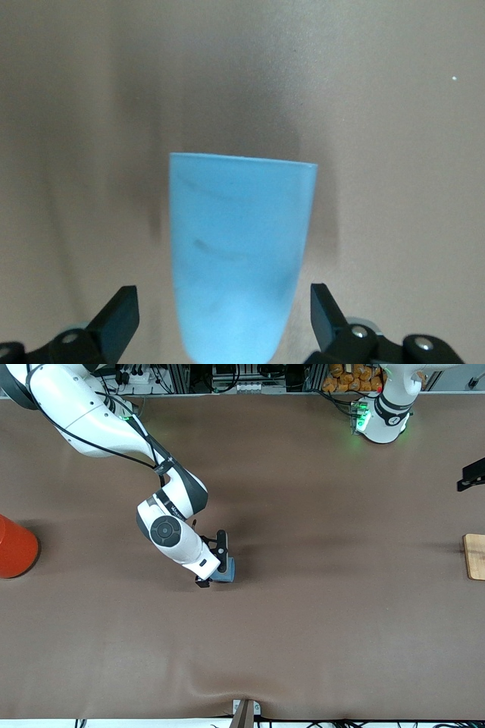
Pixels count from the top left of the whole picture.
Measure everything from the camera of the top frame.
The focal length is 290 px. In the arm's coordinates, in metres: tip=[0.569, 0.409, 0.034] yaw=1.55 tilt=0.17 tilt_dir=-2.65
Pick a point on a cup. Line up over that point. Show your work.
Cup: at (238, 243)
Going straight down, the gripper lands at: (224, 289)
Gap right in the picture ≈ 0.010 m
Gap up in the picture ≈ 0.030 m
Picture right, in the arm's axes = (cos(yaw), sin(yaw)) = (cos(1.55), sin(1.55)) = (0.021, 1.000)
Picture up, in the arm's axes = (-sin(yaw), cos(yaw)) = (-1.000, 0.021)
Move = gap right * picture right + gap up * picture up = 0.010 * (0.021, 1.000) + 0.030 * (-1.000, 0.021) = (-0.030, 0.011) m
Target = tip + move = (0.569, 0.409) + (-0.030, 0.011) = (0.539, 0.420) m
Length of the move = sqrt((-0.030)^2 + 0.011^2) = 0.032 m
Lined up already (within 0.02 m)? 0.032 >= 0.02, so no
